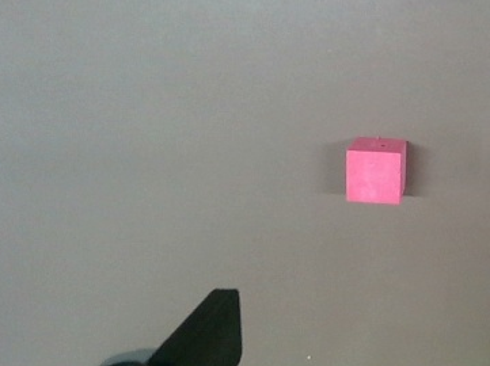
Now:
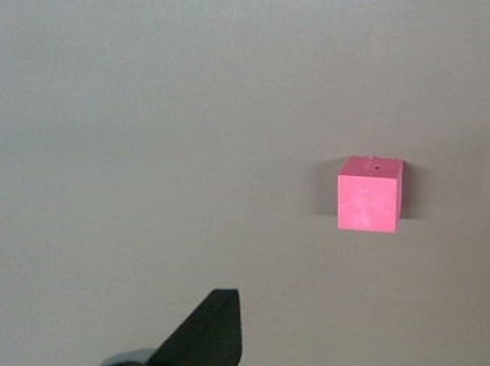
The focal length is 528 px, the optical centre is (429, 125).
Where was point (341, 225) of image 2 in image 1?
[349, 198]
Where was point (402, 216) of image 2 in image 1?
[406, 192]
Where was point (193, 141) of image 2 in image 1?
[212, 124]
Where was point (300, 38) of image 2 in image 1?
[312, 27]
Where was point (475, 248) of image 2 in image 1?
[475, 224]
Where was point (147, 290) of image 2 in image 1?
[166, 268]
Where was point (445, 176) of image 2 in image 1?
[446, 155]
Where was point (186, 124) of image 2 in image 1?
[206, 108]
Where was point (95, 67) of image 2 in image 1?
[124, 55]
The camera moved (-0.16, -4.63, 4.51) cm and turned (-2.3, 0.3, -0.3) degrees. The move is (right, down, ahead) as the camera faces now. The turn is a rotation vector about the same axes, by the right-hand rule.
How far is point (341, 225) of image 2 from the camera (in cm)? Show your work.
Same point in image 1: (349, 198)
Lens distortion: small
With the camera's turn undone = (349, 198) rotated by (2.3, -0.3, 0.3) degrees = (346, 176)
Shift in y = 176 − 225 = -49 px
Pixels from centre = 176 − 125 = 51 px
Depth = (focal length × move down − pixels from centre × move ahead) / shift = (528 × (-4.63) − 51 × 4.51) / (-49) = (-2444.64 − 230.01) / (-49) = -2674.65 / (-49) = 54.6 cm
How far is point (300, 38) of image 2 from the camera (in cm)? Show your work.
Same point in image 1: (312, 27)
Lens distortion: small
With the camera's turn undone = (312, 27) rotated by (2.3, -0.3, 0.3) degrees = (309, 4)
Shift in y = 4 − 38 = -34 px
Pixels from centre = 4 − 125 = -121 px
Depth = (focal length × move down − pixels from centre × move ahead) / shift = (528 × (-4.63) − (-121) × 4.51) / (-34) = (-2444.64 − (-545.71)) / (-34) = -1898.93 / (-34) = 55.9 cm
